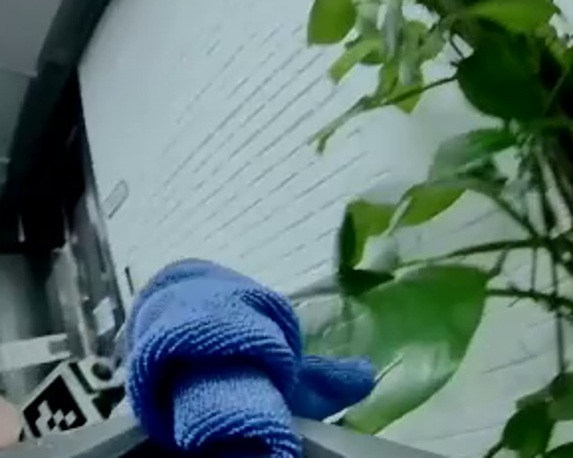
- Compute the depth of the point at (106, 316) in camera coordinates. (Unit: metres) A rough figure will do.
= 1.8
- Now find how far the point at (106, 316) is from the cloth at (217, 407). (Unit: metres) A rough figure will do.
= 2.3
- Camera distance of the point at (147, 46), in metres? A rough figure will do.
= 1.4
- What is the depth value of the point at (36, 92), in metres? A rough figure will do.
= 1.9
